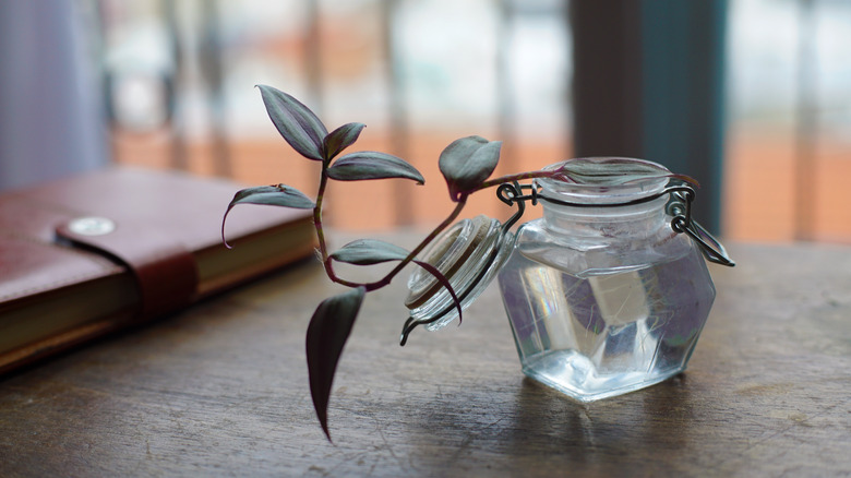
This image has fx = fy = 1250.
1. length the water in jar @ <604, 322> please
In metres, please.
approx. 0.071 metres
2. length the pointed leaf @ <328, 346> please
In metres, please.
approx. 0.046 metres
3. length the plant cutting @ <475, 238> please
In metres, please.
approx. 0.175 metres
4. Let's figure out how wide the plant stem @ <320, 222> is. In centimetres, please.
approx. 0.3 centimetres
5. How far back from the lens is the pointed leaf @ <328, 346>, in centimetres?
approx. 40.2 centimetres
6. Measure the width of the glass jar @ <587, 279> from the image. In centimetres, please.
approx. 8.7 centimetres
